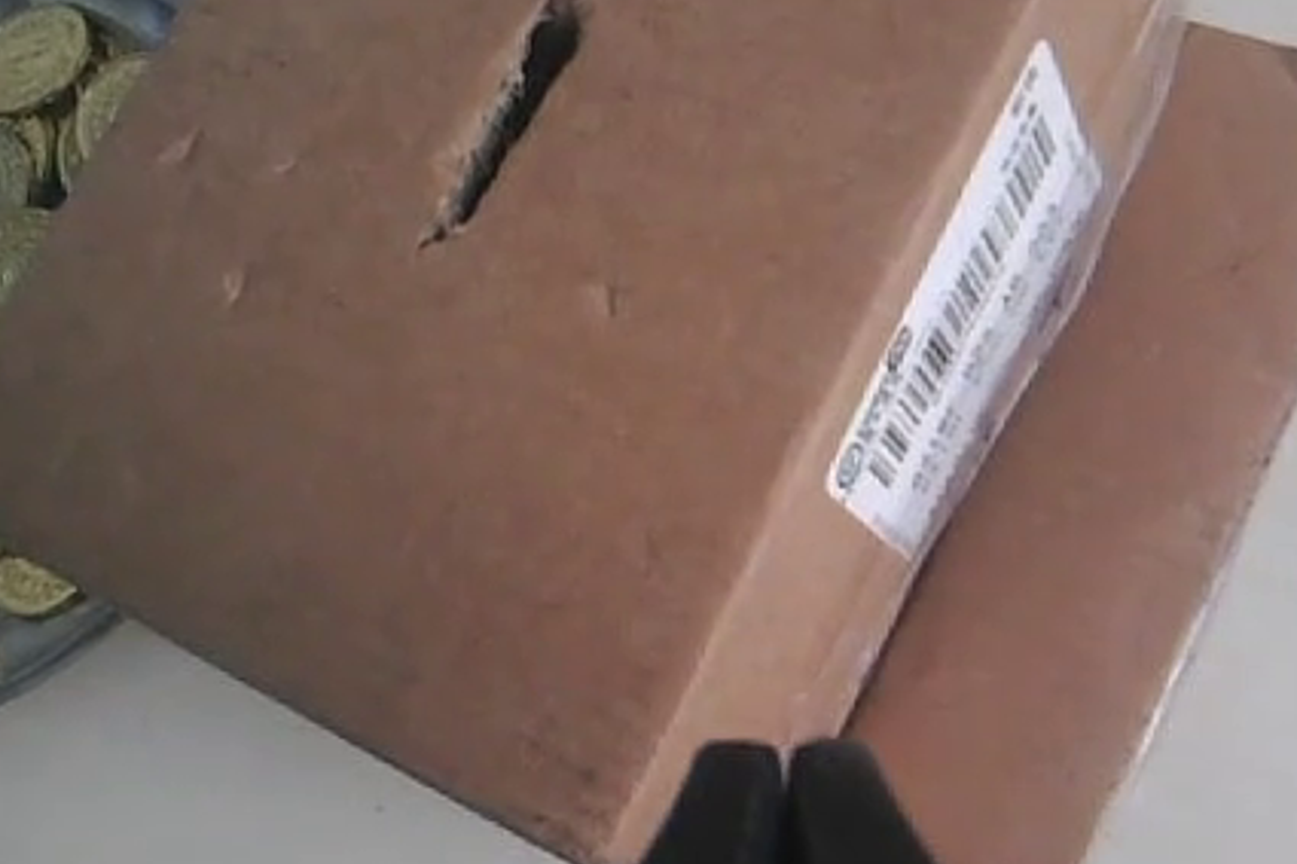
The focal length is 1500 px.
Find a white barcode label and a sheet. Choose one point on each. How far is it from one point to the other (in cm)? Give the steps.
White barcode label: at (965, 297), depth ≈ 24.2 cm
Sheet: at (1152, 465), depth ≈ 30.9 cm
Gap across the image ≈ 5.5 cm
Depth gap = 30.9 - 24.2 = 6.7 cm
Distance = sqrt(gap across the image^2 + depth gap^2) = sqrt(5.5^2 + 6.7^2) = 8.7 cm
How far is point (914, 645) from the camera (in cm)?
30.9
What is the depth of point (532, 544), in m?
0.215
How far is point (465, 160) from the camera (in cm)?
23.3
